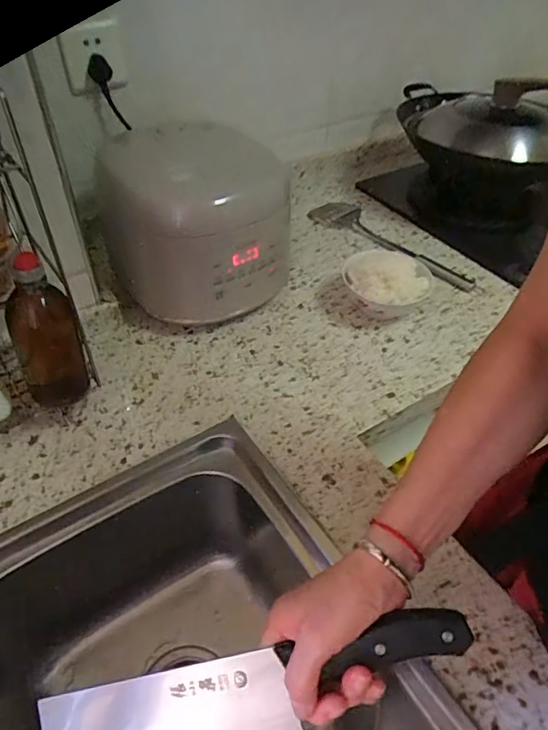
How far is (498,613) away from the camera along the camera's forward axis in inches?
17.79

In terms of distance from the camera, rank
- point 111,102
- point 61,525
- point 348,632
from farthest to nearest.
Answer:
point 111,102 > point 61,525 > point 348,632

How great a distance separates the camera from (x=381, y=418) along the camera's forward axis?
61.3 centimetres

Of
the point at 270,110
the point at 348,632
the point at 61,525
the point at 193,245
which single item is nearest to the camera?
the point at 348,632

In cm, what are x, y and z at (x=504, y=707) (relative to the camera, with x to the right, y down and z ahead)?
(18.8, 27.9, 40.3)

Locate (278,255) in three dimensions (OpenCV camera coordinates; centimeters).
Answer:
(0.6, -15.1, 68.1)

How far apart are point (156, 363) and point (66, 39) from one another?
1.475 ft

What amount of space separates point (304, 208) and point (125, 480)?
68.8 cm

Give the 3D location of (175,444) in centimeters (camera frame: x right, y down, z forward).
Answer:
(-11.4, 9.2, 57.4)

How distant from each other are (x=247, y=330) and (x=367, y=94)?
2.457ft

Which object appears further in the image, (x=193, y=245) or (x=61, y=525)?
(x=193, y=245)

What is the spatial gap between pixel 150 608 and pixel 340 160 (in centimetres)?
92.8

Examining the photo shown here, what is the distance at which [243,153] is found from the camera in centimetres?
83.0

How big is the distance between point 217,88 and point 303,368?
42.6 centimetres

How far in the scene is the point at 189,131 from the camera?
0.684 meters

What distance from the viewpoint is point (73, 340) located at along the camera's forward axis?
527 mm

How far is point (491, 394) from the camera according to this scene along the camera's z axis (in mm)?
353

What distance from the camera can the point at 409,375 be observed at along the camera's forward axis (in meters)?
0.667

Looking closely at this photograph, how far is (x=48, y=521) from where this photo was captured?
0.500m

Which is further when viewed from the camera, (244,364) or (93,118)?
(93,118)

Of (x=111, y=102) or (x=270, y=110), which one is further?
(x=270, y=110)

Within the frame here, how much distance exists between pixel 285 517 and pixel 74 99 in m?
0.705

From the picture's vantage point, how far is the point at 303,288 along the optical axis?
0.794 meters
